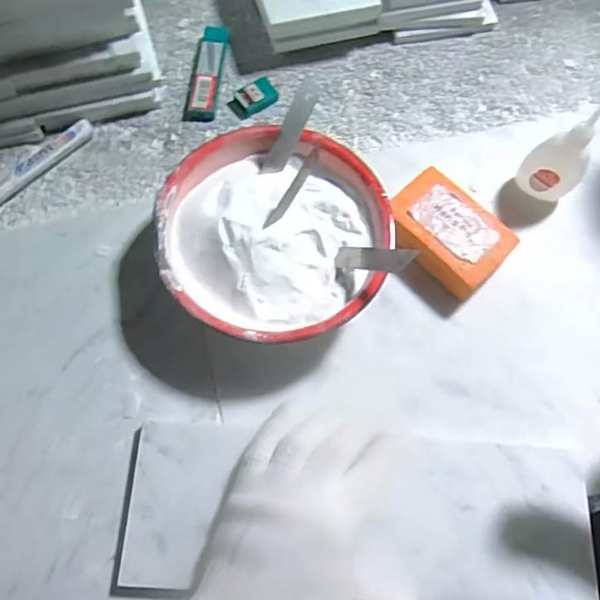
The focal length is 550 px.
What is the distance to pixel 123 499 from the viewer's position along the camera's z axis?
0.364 meters

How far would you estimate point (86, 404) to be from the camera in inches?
15.12

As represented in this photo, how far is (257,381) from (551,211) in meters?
0.283

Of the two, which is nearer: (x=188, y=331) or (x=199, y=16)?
(x=188, y=331)

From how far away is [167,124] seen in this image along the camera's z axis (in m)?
0.485

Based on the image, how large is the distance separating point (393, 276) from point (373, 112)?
167 millimetres

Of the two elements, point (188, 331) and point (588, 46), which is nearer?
point (188, 331)

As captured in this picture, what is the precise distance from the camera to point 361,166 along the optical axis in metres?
0.408

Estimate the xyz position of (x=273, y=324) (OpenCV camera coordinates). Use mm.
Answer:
(-19, 17, 379)

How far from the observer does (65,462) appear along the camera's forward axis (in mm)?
371

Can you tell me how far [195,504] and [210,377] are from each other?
8.7 cm

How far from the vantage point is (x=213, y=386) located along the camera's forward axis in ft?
1.296

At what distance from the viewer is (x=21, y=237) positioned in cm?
43.6

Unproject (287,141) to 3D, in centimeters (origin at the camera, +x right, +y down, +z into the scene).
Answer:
(-0.9, -11.9, 40.8)

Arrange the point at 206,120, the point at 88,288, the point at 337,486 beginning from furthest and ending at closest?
the point at 206,120, the point at 88,288, the point at 337,486

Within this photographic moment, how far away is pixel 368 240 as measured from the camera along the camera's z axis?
404 mm

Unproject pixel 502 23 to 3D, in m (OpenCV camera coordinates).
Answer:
(0.200, -0.272, 0.539)

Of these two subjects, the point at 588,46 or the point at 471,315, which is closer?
the point at 471,315

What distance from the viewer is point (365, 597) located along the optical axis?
12.61 inches

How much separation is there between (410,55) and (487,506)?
1.329ft

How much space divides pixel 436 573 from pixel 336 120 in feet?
1.208

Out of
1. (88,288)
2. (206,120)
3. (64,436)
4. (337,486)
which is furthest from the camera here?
(206,120)

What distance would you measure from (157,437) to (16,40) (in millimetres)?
310
